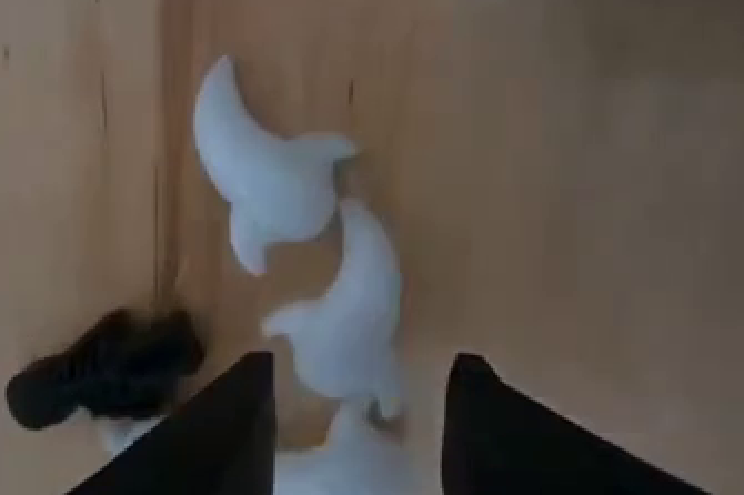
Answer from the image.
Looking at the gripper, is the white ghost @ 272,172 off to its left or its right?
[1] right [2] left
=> 2
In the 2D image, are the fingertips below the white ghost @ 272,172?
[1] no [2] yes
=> 2
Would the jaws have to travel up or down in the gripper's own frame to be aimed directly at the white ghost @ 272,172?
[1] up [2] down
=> 1
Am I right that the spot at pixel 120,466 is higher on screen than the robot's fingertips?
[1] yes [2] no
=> 2
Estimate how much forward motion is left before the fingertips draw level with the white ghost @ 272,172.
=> 14 millimetres.
